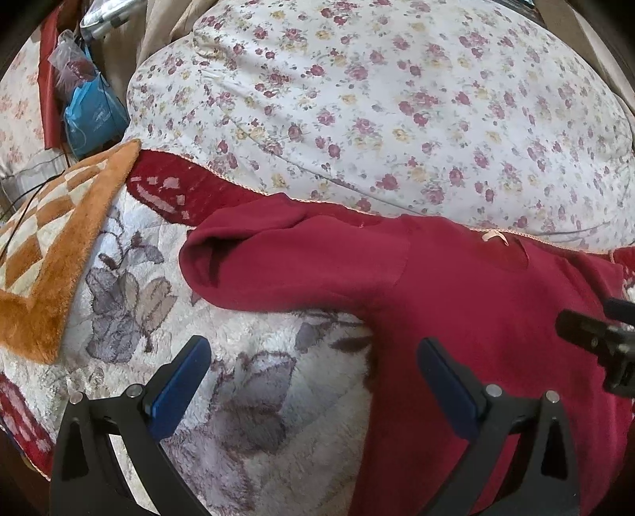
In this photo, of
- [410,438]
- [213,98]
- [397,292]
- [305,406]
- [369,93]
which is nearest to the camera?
[410,438]

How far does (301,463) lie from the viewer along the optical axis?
0.112m

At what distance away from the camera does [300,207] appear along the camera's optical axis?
347mm

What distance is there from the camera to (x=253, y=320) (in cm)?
20.0

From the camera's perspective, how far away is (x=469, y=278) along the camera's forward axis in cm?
19.1

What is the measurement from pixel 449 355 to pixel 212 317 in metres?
0.195

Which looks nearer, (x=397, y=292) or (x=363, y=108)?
(x=397, y=292)

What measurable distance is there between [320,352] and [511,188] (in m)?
0.408

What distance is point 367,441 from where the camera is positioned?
0.377 ft

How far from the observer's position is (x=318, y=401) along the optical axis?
0.474 feet

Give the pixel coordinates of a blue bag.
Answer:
(91, 119)

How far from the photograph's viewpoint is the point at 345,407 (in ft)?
0.460

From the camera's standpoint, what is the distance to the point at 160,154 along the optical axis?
1.074ft

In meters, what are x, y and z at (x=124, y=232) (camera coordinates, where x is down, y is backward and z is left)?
(-0.040, -0.231, 0.233)

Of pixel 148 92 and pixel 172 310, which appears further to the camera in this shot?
pixel 148 92

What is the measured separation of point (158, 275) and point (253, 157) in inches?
9.57

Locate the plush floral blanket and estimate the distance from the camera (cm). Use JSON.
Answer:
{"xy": [254, 397], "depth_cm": 14.0}

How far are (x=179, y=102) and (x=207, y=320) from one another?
1.537ft

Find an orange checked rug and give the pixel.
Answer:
[52, 246]

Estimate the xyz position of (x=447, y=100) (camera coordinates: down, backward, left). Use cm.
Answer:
(-27.1, -28.6, -21.8)
